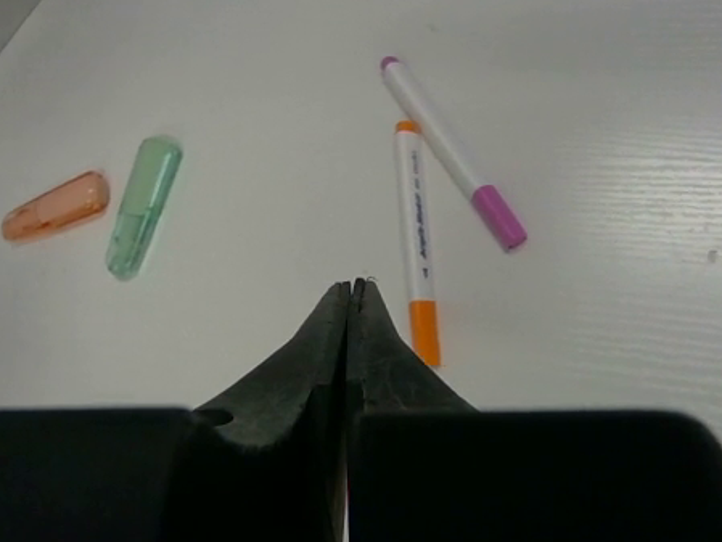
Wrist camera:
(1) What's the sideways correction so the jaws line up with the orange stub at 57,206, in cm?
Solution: left: 19.5 cm
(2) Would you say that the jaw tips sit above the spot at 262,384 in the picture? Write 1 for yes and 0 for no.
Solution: 1
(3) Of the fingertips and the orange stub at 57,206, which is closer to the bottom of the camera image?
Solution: the fingertips
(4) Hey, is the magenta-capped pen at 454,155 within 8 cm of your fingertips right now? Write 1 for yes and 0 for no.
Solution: 0
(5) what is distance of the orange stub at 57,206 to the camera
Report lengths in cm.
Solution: 39.7 cm
